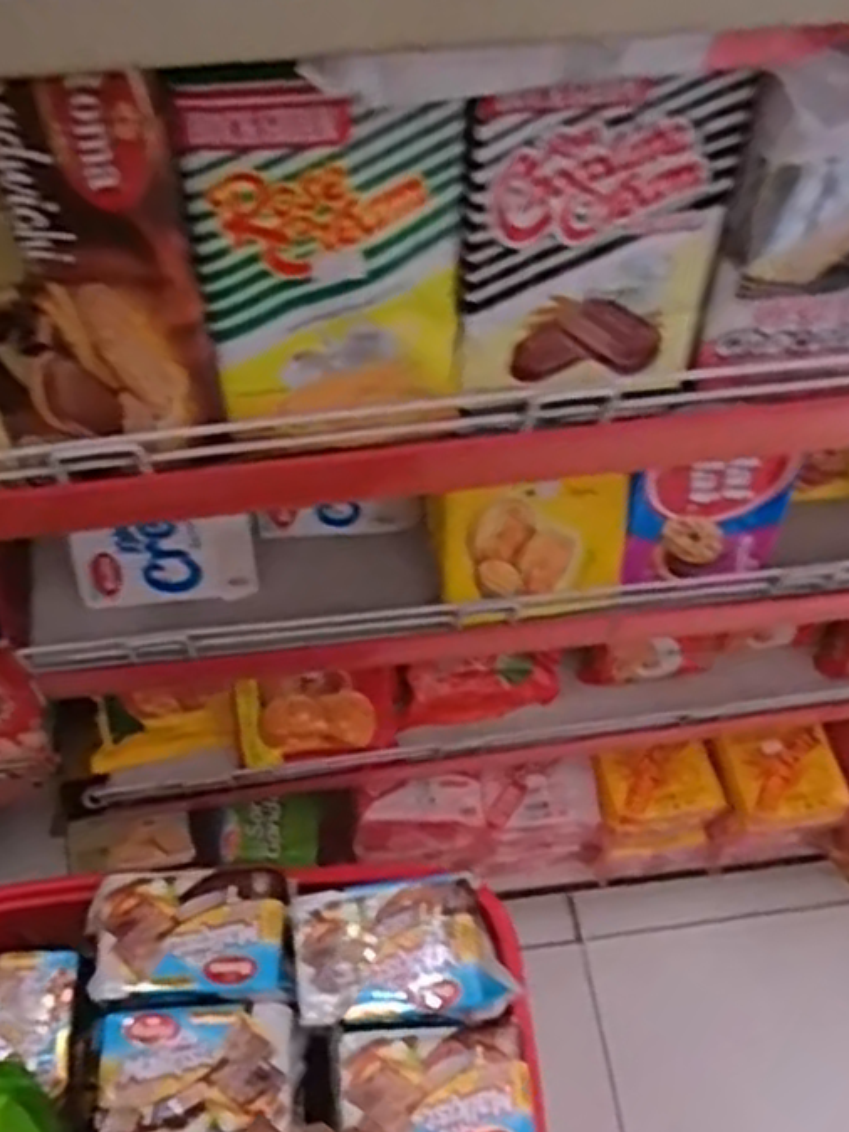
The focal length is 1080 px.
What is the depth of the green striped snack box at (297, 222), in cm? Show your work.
Edge pixels: (286, 65), (286, 417)
Real span ≈ 15.2 cm
Span in the image = 417 - 65 = 352 px
Distance = focal length * real span / span in the image = 1080 * 15.2 / 352 = 46.6 cm
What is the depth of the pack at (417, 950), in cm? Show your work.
Edge pixels: (294, 976), (514, 977)
Real span ≈ 13.3 cm
Span in the image = sqrt((514 - 294)^2 + (977 - 976)^2) = 220 px
Distance = focal length * real span / span in the image = 1080 * 13.3 / 220 = 65.3 cm
